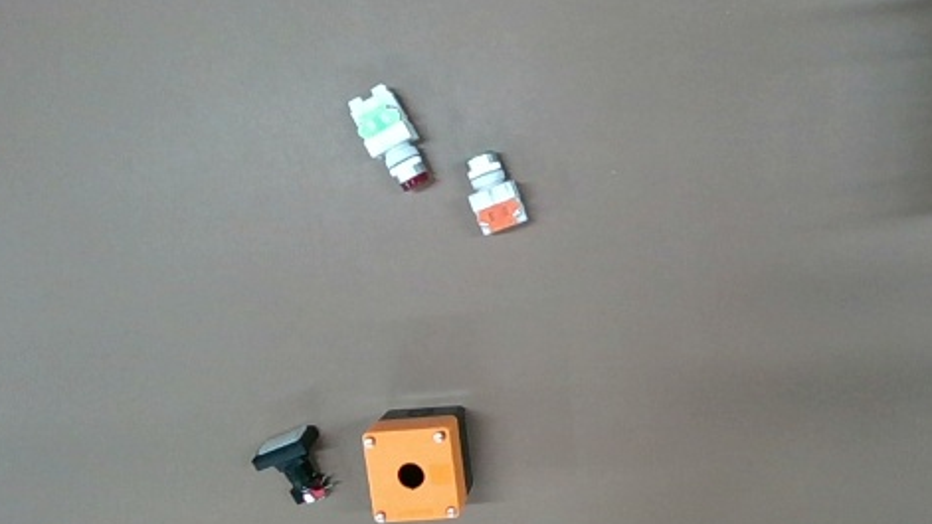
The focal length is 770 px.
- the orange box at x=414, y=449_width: 8.2 cm
